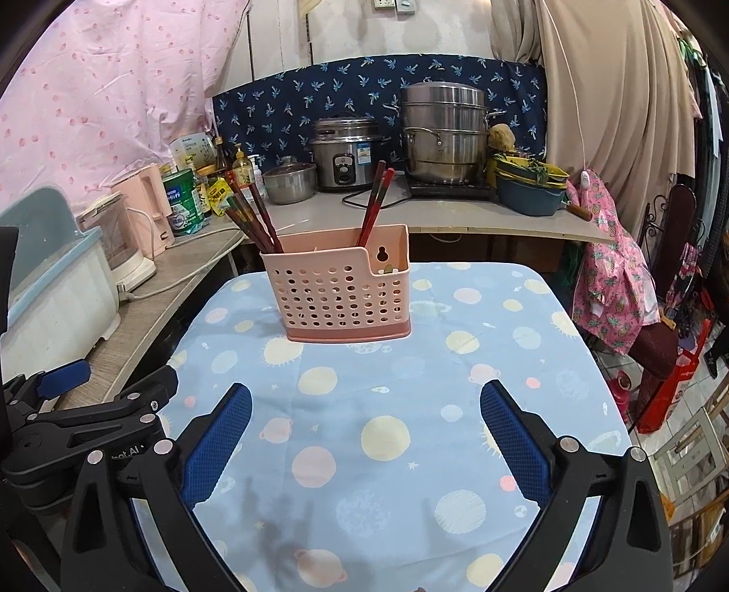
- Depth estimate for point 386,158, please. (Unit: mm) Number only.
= 1116
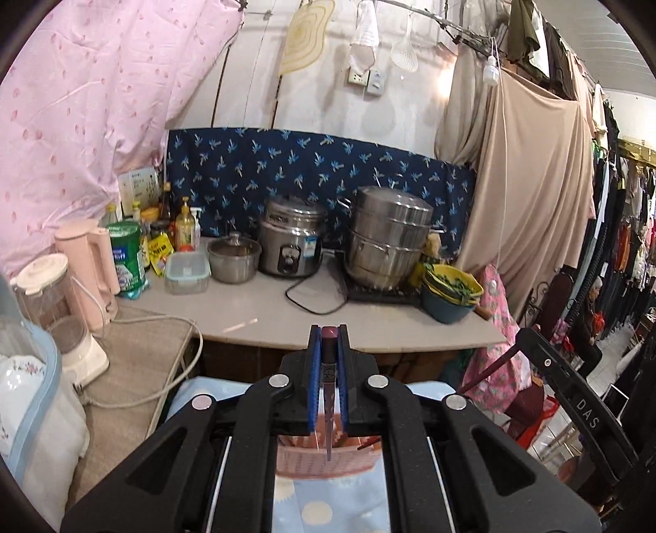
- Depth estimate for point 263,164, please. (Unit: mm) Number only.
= 960
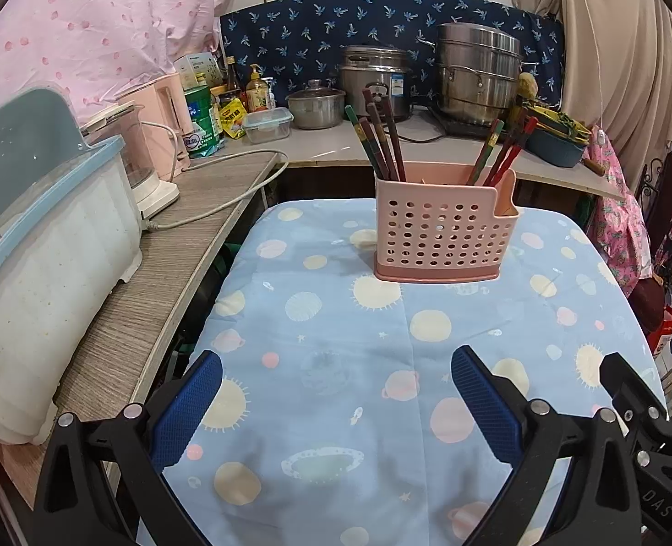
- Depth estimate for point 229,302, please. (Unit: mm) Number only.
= 366
